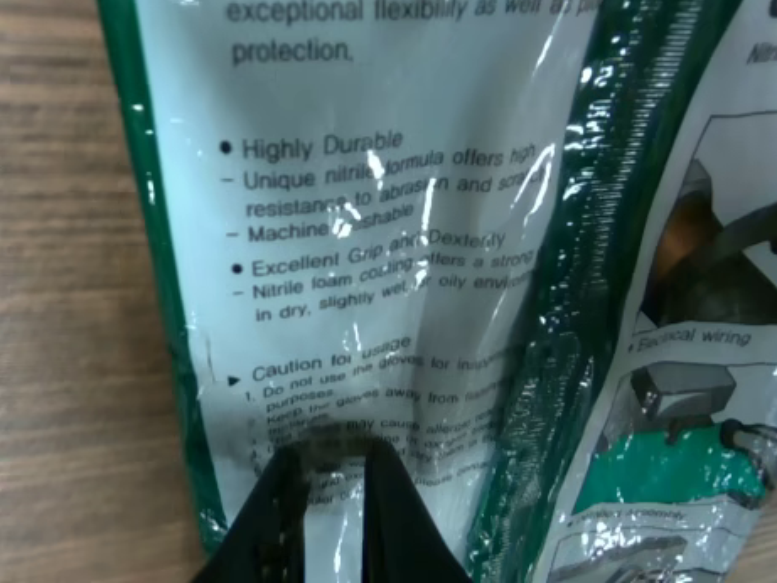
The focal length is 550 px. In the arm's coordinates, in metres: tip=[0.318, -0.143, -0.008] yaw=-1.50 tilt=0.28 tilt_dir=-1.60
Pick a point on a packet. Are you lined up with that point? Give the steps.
Packet: pixel (680, 356)
Where the gripper would land: (330, 474)
Offset right in the picture: about 0.062 m
Offset up in the picture: about 0.019 m
Picture right, in the arm's axes = (cos(yaw), sin(yaw)) = (cos(-1.50), sin(-1.50)) = (0.071, -0.997)
Picture up, in the arm's axes = (-sin(yaw), cos(yaw)) = (0.997, 0.071)
Move = offset right * picture right + offset up * picture up = 0.062 * (0.071, -0.997) + 0.019 * (0.997, 0.071) = (0.023, -0.060) m
New position = tip + move = (0.318, -0.143) + (0.023, -0.060) = (0.341, -0.203) m
Length of the move = sqrt(0.023^2 + (-0.060)^2) = 0.064 m
Lined up (within 0.02 m)? 0.064 >= 0.02, so no
